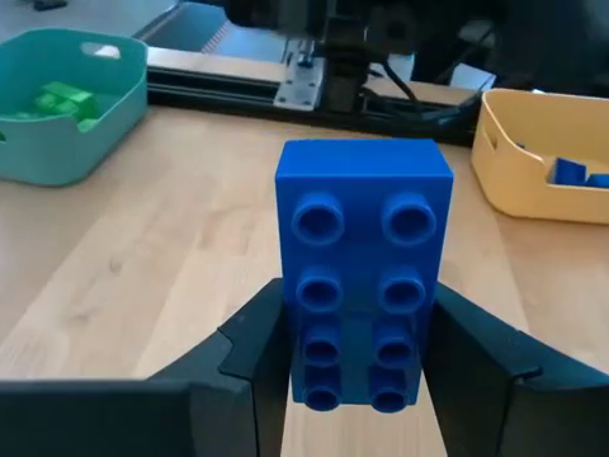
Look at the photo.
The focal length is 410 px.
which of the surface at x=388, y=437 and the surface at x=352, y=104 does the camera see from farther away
the surface at x=352, y=104
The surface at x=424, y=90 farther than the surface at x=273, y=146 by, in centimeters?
13.3 centimeters
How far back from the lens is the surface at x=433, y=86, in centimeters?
62.2 centimeters
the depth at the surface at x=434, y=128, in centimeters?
50.0 centimeters
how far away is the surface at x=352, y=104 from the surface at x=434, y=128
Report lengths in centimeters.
10.5 centimeters
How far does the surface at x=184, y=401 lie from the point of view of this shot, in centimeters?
3.8 centimeters
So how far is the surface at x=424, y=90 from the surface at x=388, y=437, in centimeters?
50.7 centimeters
